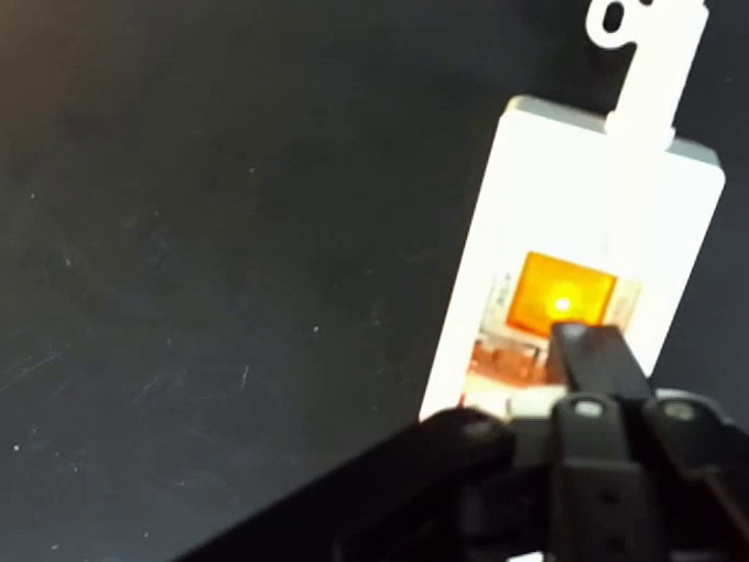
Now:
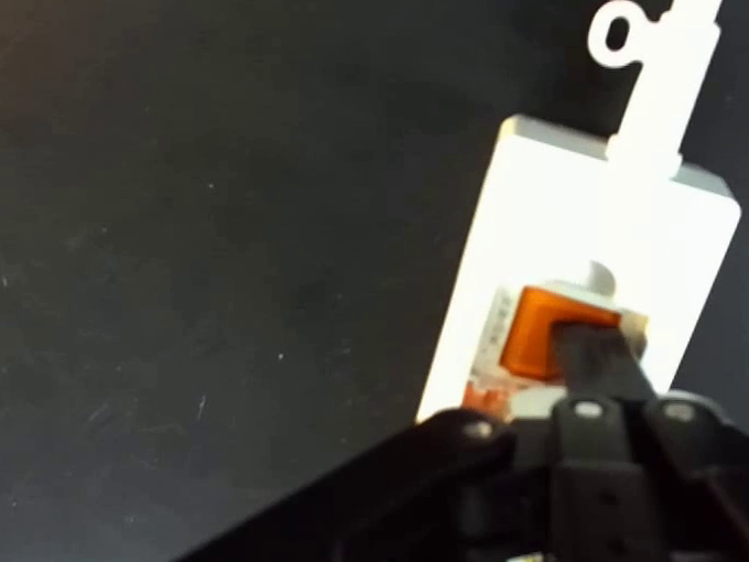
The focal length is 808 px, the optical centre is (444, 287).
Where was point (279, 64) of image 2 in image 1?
[311, 57]
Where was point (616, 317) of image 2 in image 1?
[612, 281]
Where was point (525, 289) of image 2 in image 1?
[529, 255]
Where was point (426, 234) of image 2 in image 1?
[448, 212]
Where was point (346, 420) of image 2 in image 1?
[376, 389]
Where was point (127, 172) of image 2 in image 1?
[176, 160]
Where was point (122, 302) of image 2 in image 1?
[172, 280]
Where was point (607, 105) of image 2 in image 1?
[606, 84]
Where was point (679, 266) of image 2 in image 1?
[675, 231]
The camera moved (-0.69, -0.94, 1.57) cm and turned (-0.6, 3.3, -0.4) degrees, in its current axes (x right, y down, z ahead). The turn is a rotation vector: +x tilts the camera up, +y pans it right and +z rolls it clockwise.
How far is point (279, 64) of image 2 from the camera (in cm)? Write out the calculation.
Match in image 1: (311, 57)
Lens distortion: small
With the camera's turn undone = (311, 57) rotated by (0.6, -3.3, 0.4) degrees = (264, 44)
Disparity in y = 44 - 64 = -20 px
Pixels from centre = 44 - 287 = -243 px
Depth = (focal length * move down - pixels from centre * move ahead) / disparity = (808 * (-0.94) - (-243) * 1.57) / (-20) = (-759.52 - (-381.51)) / (-20) = -378.01 / (-20) = 18.9 cm
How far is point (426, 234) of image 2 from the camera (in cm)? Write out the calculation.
Match in image 1: (448, 212)
Lens distortion: small
With the camera's turn undone = (448, 212) rotated by (0.6, -3.3, 0.4) degrees = (402, 203)
Disparity in y = 203 - 234 = -31 px
Pixels from centre = 203 - 287 = -84 px
Depth = (focal length * move down - pixels from centre * move ahead) / disparity = (808 * (-0.94) - (-84) * 1.57) / (-31) = (-759.52 - (-131.88)) / (-31) = -627.64 / (-31) = 20.2 cm
